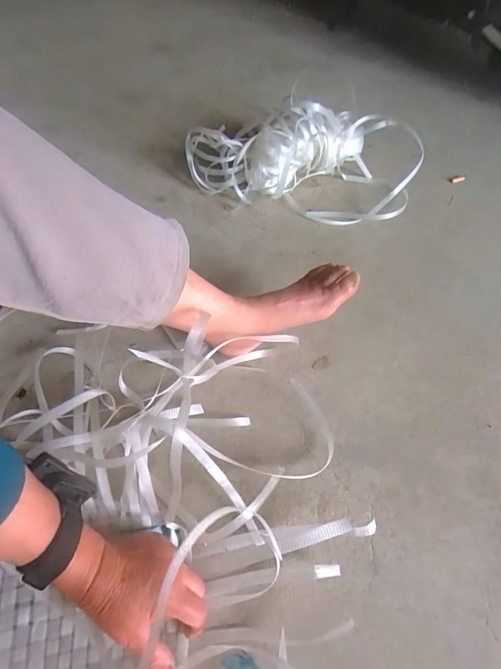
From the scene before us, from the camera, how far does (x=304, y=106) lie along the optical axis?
634 mm

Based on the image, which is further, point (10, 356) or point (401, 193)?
point (401, 193)

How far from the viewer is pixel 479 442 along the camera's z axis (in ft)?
1.542

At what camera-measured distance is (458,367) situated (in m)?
0.525

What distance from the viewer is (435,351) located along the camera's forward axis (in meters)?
0.540

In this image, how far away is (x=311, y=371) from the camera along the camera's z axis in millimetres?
513

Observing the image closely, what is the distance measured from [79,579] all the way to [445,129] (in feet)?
4.214

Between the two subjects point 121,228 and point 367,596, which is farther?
point 367,596

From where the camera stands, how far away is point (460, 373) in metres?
0.520

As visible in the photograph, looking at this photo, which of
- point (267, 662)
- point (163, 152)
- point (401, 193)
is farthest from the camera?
point (163, 152)

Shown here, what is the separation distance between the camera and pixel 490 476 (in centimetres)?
44.7

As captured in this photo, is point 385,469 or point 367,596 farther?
point 385,469

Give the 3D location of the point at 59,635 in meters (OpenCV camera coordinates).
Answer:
(-0.188, 0.296, 0.356)

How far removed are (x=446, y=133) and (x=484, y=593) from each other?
3.616 ft

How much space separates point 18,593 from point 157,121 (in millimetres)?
1023

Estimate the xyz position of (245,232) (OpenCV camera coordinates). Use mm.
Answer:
(-9, -189, 664)

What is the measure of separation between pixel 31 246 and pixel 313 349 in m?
0.380

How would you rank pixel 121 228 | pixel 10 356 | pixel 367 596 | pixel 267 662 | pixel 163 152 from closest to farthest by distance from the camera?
pixel 121 228 < pixel 267 662 < pixel 367 596 < pixel 10 356 < pixel 163 152

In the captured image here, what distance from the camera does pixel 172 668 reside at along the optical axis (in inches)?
12.62

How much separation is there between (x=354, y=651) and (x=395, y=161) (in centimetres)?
101.9

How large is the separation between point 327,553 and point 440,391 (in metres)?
0.269

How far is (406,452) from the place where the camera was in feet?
1.505

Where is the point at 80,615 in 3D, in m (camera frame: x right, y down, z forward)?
(-0.172, 0.283, 0.364)
